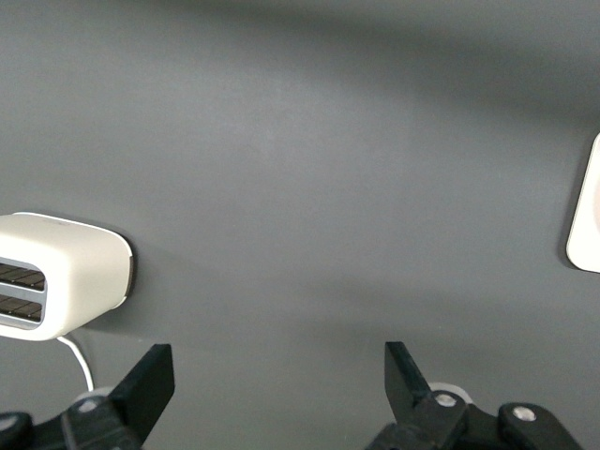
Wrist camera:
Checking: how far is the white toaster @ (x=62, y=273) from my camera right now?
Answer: 44.3 cm
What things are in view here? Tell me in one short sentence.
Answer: A white toaster with a white cord, part of a white object with rounded corners at the right edge, and black gripper fingers are seen against a grey surface.
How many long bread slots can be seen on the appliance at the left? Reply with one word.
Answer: Two
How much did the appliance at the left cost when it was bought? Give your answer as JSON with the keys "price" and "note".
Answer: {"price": null, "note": "The photo doesn't show what it cost, so I can't tell."}
